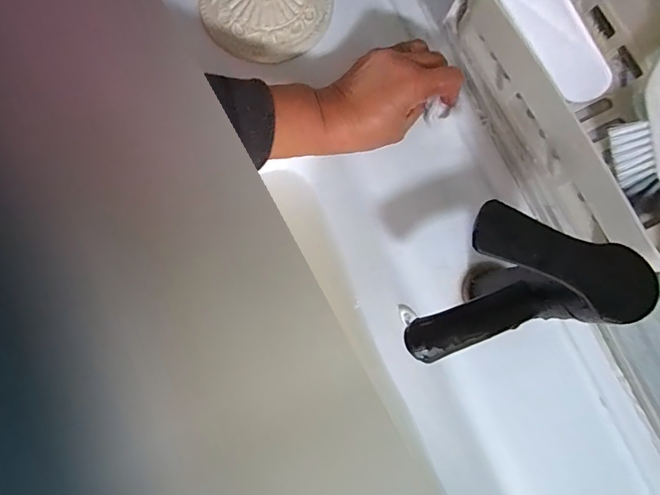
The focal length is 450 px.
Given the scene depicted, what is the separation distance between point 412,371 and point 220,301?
0.223 meters

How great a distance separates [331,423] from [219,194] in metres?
0.272

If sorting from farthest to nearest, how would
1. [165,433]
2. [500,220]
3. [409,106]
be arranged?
[165,433] → [409,106] → [500,220]

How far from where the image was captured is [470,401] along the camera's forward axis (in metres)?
0.449

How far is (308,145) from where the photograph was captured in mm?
356

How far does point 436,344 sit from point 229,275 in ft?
0.951

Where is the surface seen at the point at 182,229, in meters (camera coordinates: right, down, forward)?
(-0.168, -0.021, 0.499)

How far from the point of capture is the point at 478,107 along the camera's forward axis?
0.408 metres

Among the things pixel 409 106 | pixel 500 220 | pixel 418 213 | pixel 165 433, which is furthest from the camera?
pixel 165 433

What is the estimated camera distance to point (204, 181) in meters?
0.491

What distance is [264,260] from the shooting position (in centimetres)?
51.7

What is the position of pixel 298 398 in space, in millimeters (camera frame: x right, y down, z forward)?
(-36, 162, 494)

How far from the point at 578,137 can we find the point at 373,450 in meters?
0.334

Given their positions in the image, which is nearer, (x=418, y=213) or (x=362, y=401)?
(x=418, y=213)

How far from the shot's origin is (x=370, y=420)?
47.3cm

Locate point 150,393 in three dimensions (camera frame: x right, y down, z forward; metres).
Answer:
(-0.195, 0.157, 0.482)

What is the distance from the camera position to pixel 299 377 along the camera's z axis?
501 millimetres

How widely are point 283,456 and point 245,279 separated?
7.42 inches

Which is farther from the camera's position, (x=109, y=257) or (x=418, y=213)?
(x=109, y=257)

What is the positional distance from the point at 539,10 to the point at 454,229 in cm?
17.5

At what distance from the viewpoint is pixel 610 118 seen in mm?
387

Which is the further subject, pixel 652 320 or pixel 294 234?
pixel 294 234

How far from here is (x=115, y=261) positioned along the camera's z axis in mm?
480
